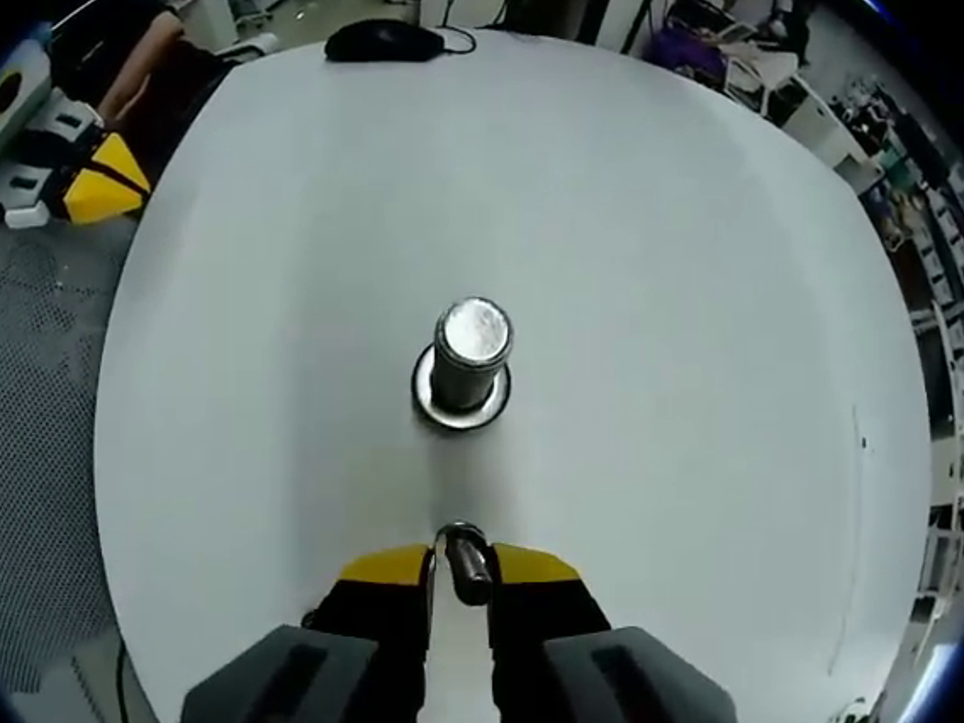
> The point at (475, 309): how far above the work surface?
About 0.068 m
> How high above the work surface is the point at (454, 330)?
About 0.067 m
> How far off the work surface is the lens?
About 0.143 m
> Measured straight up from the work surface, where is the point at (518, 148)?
About 0.000 m
